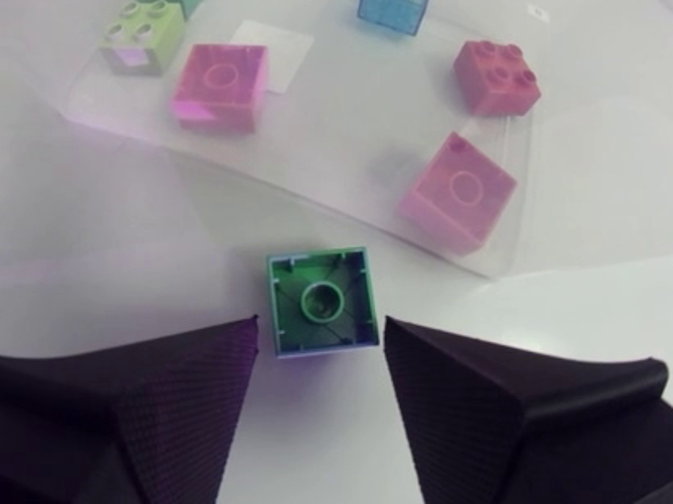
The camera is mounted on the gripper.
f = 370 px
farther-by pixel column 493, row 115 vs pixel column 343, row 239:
23 millimetres
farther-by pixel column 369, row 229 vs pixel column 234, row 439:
23 millimetres
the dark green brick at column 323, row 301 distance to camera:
114 millimetres
